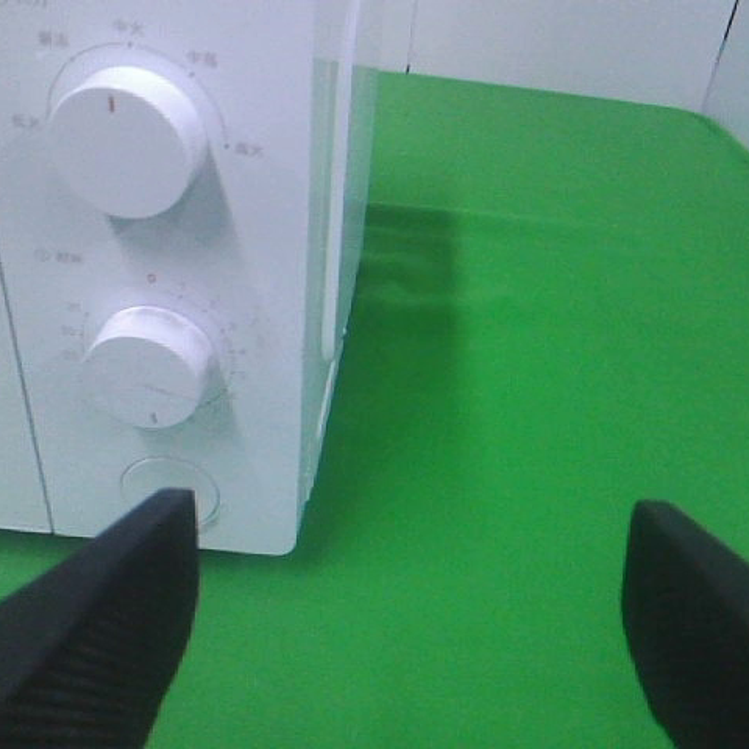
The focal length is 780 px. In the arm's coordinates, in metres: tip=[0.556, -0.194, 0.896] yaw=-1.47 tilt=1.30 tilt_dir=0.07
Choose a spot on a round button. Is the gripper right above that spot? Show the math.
Round button: pixel (127, 133)
Going straight down, the gripper lands: below the image
Offset right in the image ≈ -0.076 m
Offset up in the image ≈ 0.118 m
Image right, in the arm's axes = (cos(yaw), sin(yaw)) = (cos(-1.47), sin(-1.47)) = (0.101, -0.995)
Image up, in the arm's axes = (-sin(yaw), cos(yaw)) = (0.995, 0.101)
Move = offset right × image right + offset up × image up = -0.076 × (0.101, -0.995) + 0.118 × (0.995, 0.101) = (0.110, 0.088) m
New position = tip + move = (0.556, -0.194) + (0.110, 0.088) = (0.666, -0.106) m
Distance to move = √(0.110² + 0.088²) = 0.141 m
Lined up (within 0.02 m)? 0.141 ≥ 0.02, so no
